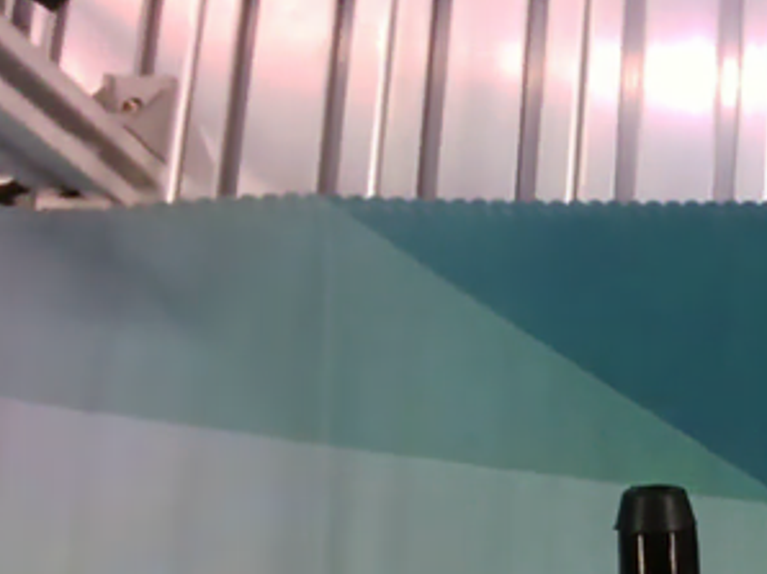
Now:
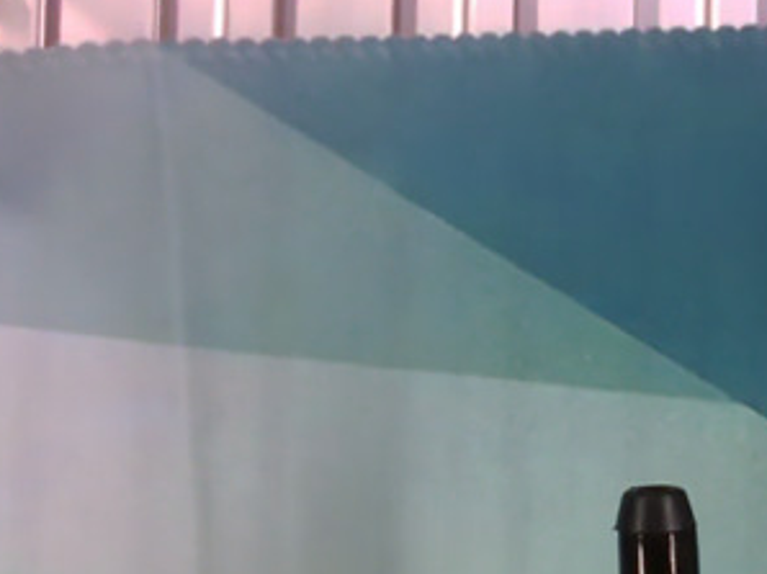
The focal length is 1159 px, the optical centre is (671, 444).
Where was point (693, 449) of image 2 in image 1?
[755, 543]
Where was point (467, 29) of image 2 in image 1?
[576, 197]
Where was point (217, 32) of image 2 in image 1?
[370, 191]
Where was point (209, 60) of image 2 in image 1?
[367, 212]
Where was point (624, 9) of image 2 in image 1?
[705, 184]
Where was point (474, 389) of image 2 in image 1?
[569, 488]
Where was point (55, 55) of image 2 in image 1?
[242, 202]
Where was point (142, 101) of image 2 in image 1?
[306, 243]
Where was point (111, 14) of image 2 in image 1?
[283, 173]
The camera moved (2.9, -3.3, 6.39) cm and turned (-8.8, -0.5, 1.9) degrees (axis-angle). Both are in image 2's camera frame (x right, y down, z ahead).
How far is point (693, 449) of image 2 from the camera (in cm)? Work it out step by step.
In image 1: (755, 543)
Lens distortion: small
With the camera's turn undone = (755, 543) rotated by (8.8, 0.5, -1.9) degrees = (765, 362)
Disparity in y = 362 - 449 = -87 px
Pixels from centre = 362 - 444 = -82 px
Depth = (focal length * move down - pixels from centre * move ahead) / disparity = (1159 * (-3.3) - (-82) * 6.39) / (-87) = (-3824.7 - (-523.98)) / (-87) = -3300.72 / (-87) = 37.9 cm
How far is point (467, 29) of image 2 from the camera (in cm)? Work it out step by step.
In image 1: (576, 197)
Lens distortion: small
With the camera's turn undone = (576, 197) rotated by (8.8, 0.5, -1.9) degrees = (570, 7)
Disparity in x = 570 - 467 = 103 px
Pixels from centre = 570 - 671 = -101 px
Depth = (focal length * move right - pixels from centre * move ahead) / disparity = (1159 * 2.9 - (-101) * 6.39) / 103 = (3361.1 - (-645.39)) / 103 = 4006.49 / 103 = 38.9 cm
